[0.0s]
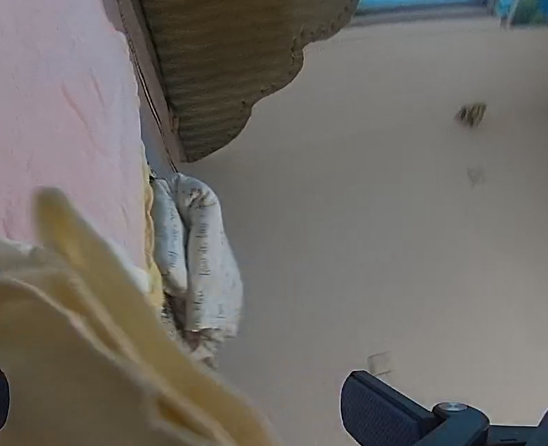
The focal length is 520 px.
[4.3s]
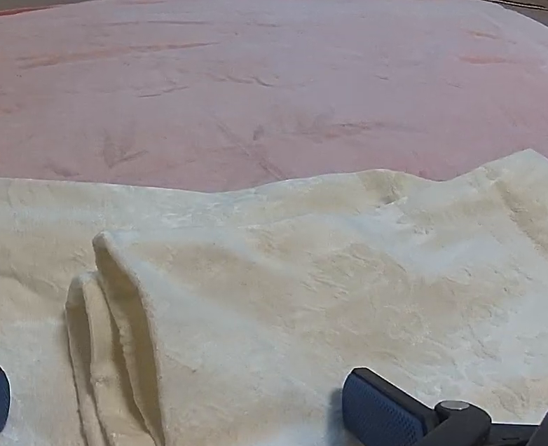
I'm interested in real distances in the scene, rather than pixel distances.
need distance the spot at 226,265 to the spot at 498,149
0.26m

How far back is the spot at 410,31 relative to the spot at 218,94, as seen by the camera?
0.20m

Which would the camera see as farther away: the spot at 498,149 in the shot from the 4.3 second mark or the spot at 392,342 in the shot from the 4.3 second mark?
the spot at 498,149 in the shot from the 4.3 second mark

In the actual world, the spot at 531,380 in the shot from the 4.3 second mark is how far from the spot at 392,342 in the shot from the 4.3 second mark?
0.06m

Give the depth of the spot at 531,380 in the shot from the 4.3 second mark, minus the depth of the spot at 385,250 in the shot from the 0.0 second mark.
-2.36m

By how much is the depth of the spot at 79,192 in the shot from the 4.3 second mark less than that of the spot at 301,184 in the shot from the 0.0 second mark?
2.47m

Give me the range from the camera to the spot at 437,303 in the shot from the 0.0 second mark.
2.43m

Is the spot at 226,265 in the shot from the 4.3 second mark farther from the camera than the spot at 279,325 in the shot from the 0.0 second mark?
nope

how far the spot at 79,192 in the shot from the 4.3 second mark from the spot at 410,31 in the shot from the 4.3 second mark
0.50m

